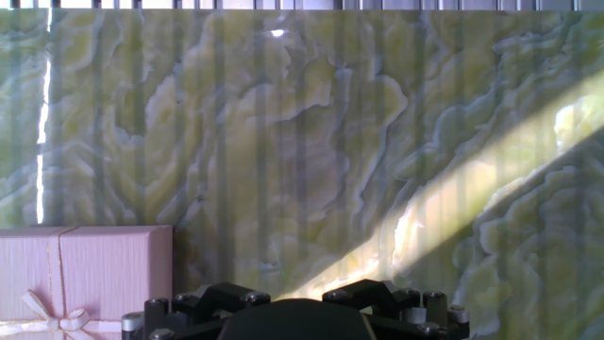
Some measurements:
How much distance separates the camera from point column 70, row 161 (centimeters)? Close to 41.9 centimeters.
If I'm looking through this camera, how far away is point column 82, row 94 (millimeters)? Depth: 420 millimeters.
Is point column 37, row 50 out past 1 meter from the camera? no
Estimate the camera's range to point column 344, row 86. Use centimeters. About 42.6 centimeters.
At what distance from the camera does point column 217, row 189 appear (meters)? Estimated at 0.423 meters.
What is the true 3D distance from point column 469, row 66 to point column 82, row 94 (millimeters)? Roughly 384 millimeters.
